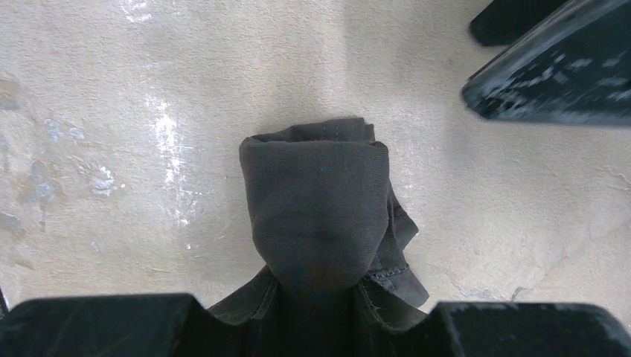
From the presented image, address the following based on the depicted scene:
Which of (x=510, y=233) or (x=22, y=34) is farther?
(x=510, y=233)

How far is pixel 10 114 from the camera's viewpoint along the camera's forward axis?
12.3 centimetres

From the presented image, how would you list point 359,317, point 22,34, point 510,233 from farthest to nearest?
1. point 510,233
2. point 22,34
3. point 359,317

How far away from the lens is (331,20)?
12.9cm

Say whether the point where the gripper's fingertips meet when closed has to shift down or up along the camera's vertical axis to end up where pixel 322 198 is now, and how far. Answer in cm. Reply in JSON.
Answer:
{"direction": "up", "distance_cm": 3.1}

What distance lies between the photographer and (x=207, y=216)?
145 millimetres

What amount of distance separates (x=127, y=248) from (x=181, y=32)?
0.096m

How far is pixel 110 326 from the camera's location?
0.032 meters

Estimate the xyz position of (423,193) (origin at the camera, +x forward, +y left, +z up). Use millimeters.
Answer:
(156, -49, -5)

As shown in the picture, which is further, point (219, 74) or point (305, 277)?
point (219, 74)

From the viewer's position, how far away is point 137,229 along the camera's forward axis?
5.62 inches

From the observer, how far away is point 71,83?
0.403 feet

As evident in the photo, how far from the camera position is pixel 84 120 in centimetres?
12.7

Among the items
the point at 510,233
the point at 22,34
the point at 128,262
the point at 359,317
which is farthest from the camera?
the point at 510,233

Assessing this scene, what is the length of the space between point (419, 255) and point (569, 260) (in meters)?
0.092

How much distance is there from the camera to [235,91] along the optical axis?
0.131m

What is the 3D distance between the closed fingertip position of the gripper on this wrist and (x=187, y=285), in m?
0.064

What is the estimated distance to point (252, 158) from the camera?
0.110 m

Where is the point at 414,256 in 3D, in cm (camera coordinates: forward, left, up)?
(16.6, -4.8, -3.8)

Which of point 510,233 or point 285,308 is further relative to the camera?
point 510,233

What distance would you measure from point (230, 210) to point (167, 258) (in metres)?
0.038

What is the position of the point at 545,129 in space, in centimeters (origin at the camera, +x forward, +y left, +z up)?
(15.5, -10.8, 2.6)

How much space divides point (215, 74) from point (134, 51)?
0.031 meters

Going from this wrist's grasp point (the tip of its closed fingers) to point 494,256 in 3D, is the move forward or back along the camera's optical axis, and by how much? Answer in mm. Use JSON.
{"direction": "forward", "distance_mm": 27}

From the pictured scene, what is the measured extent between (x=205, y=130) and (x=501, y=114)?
0.355ft

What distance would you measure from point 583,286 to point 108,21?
272mm

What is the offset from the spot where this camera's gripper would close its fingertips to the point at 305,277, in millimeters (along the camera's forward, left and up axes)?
(-44, 3, 6)
